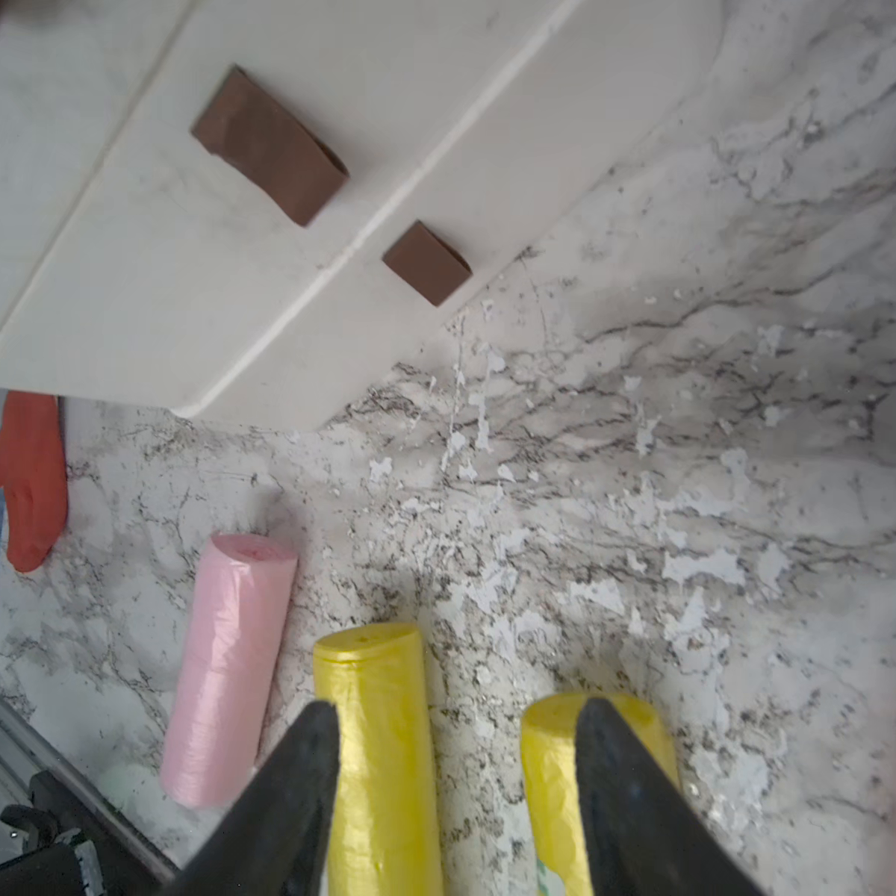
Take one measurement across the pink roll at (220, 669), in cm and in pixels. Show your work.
Physical span ≈ 4.7 cm
Endpoints: (182, 662), (271, 680)
Span in the image = √((271 − 182)² + (680 − 662)²) = 91 px
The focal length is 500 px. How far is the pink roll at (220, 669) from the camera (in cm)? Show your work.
Distance = focal length × physical span / span in the image = 500 × 4.7 / 91 = 25.8 cm
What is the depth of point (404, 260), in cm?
19.4
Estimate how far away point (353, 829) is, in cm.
20.8
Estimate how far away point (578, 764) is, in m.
0.094
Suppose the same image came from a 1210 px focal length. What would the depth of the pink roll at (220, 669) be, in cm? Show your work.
Distance = focal length × physical span / span in the image = 1210 × 4.7 / 91 = 62.5 cm
